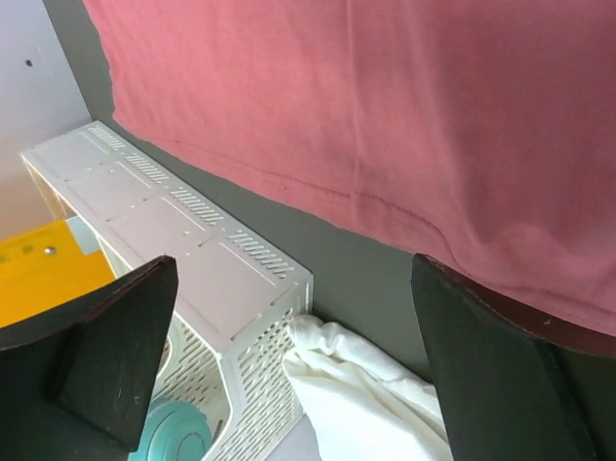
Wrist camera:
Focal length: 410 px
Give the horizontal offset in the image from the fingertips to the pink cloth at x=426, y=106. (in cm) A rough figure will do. 5 cm right.
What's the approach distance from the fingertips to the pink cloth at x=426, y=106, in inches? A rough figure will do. 2 in.
